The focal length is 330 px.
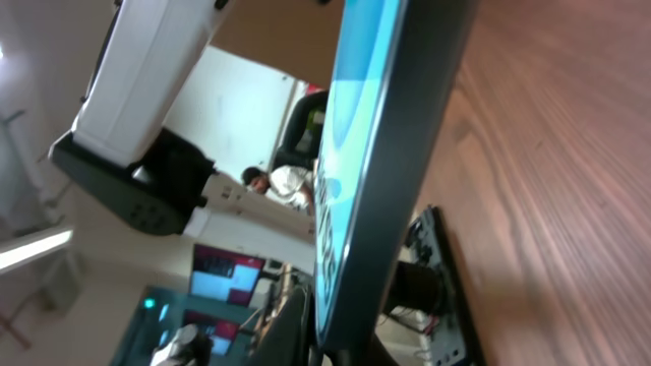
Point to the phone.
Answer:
(391, 132)

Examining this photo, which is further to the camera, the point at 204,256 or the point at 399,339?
the point at 204,256

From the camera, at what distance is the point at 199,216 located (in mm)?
332

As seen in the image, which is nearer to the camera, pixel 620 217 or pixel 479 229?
pixel 620 217

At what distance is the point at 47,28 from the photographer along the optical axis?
2375 millimetres

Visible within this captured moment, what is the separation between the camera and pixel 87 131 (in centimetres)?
27.6

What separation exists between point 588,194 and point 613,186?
0.072 feet

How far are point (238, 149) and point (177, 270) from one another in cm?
169.3

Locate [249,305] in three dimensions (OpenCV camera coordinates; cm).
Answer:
(-40.9, 69.7, 185.5)

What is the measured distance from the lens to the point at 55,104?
106.77 inches

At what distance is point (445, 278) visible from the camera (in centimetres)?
45.0

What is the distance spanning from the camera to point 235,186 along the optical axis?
36.1 cm

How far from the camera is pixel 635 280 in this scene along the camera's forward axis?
0.255 metres

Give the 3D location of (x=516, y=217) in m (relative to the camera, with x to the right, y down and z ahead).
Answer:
(0.228, 0.041, 0.385)

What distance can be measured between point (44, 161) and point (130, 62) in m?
3.594

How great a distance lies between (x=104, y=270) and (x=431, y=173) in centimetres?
413.2

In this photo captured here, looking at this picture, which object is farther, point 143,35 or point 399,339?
point 399,339

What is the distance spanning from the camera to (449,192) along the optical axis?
53.4 centimetres
